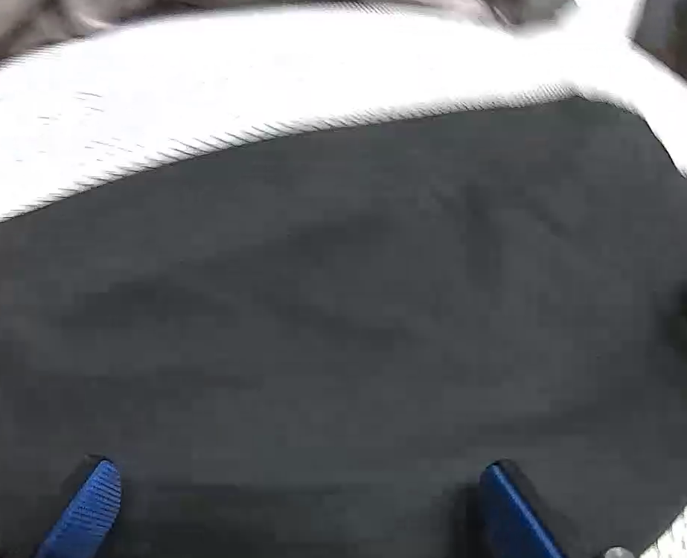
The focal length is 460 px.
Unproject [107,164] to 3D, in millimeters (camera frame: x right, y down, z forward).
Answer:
(-177, -94, 315)

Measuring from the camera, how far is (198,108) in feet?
1.30

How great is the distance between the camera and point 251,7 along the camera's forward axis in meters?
0.67

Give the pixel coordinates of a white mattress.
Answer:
(162,110)

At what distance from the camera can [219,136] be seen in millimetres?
358

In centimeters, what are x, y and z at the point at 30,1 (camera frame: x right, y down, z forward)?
(-33.6, -33.5, 36.2)

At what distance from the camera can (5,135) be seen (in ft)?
1.11

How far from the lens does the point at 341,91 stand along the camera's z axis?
46.7 cm

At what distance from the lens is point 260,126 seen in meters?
0.38

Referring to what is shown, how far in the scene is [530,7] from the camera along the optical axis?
2.607ft

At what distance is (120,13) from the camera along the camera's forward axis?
485mm
